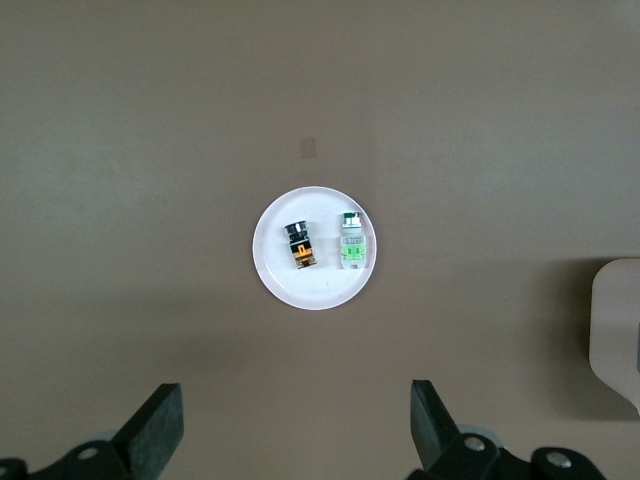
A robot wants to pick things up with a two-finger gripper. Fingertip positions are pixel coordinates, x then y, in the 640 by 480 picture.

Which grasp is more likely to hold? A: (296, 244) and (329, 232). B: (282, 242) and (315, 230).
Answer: B

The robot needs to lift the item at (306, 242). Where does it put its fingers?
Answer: [[285, 249], [317, 240]]

